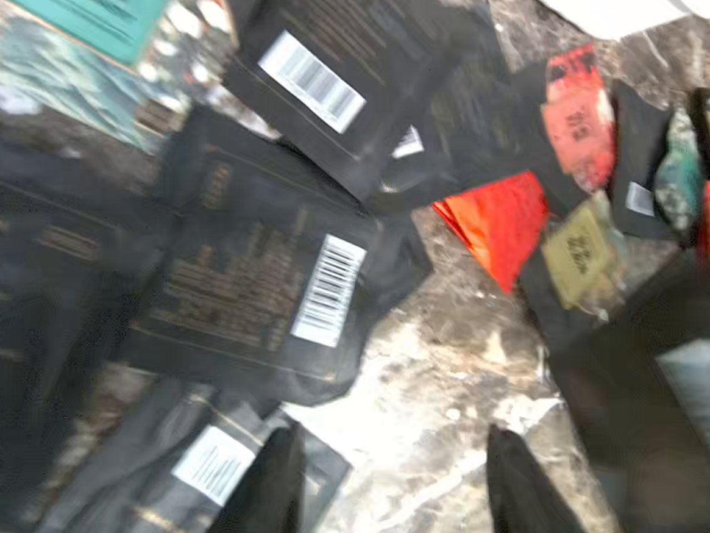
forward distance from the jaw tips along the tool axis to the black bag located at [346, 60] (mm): 101
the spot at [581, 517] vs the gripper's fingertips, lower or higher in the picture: lower
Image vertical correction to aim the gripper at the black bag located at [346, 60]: up
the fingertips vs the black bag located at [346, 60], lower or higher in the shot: lower
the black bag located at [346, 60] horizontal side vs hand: left
